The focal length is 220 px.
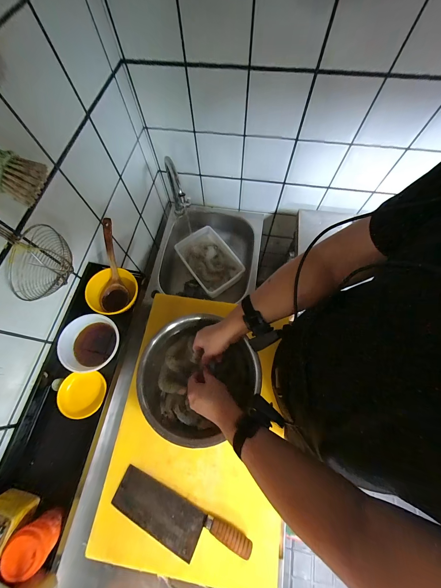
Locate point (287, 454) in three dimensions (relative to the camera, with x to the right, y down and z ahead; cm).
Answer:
(10.2, 24.4, 33.7)

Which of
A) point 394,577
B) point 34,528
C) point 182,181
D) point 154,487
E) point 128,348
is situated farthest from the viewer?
point 182,181

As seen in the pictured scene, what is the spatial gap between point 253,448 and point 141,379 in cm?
27.6

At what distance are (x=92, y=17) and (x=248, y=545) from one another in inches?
44.38

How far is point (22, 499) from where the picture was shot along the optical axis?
370 mm

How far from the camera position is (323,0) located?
552 mm

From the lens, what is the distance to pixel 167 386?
1.737 ft

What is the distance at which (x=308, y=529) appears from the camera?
265 millimetres

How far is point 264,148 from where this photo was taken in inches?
26.84

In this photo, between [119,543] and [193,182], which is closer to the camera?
[119,543]

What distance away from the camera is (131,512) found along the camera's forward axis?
0.479 metres

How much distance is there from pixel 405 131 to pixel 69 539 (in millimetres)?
1224

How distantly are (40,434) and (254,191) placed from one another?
2.947 feet

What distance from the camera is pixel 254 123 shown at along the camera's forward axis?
2.026 ft

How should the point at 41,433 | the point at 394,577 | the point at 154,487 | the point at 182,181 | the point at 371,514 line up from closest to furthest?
the point at 394,577
the point at 371,514
the point at 41,433
the point at 154,487
the point at 182,181

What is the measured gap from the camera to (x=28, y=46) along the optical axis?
1.266 feet

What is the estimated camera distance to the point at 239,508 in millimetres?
471

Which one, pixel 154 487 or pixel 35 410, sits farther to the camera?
pixel 154 487

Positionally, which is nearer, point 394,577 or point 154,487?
point 394,577

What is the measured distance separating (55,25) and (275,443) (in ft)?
3.030

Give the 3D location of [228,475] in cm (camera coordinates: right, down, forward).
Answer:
(1.8, 40.7, 49.6)

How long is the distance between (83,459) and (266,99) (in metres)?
0.943

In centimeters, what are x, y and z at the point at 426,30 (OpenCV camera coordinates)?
(38.1, -48.8, 41.0)
